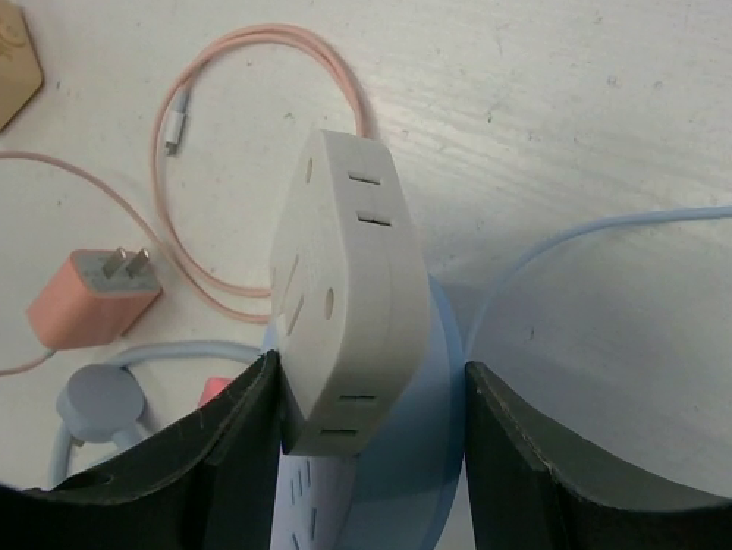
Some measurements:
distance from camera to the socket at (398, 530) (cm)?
14 cm

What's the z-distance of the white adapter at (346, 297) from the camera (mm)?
97 mm

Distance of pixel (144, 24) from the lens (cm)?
29 cm

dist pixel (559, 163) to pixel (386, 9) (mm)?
90 mm

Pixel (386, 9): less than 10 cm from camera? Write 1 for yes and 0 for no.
0

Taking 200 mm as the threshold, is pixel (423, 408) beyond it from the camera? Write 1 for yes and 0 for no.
0

